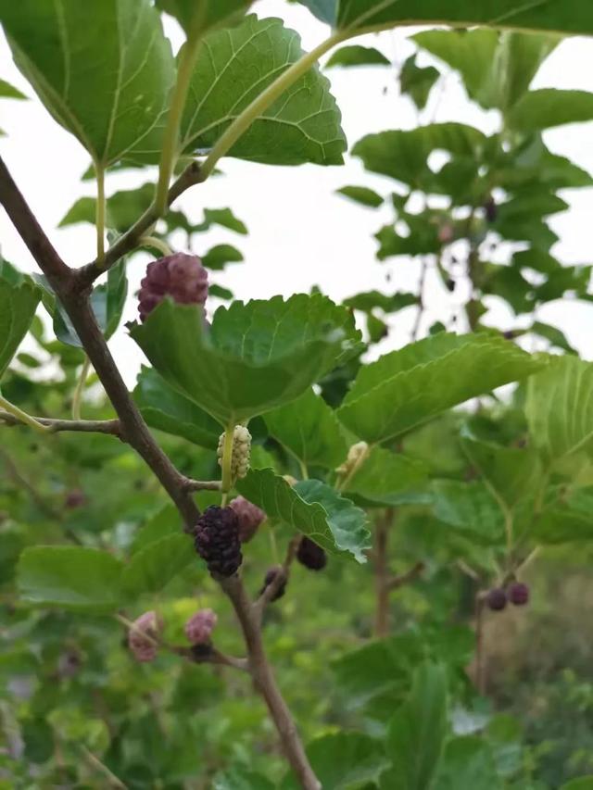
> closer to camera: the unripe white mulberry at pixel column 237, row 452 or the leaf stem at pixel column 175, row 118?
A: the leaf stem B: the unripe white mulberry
A
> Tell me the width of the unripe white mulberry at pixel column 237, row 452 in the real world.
7 millimetres
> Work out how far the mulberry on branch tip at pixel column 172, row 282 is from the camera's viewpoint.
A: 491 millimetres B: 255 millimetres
B
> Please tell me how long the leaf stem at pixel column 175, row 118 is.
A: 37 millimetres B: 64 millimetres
A
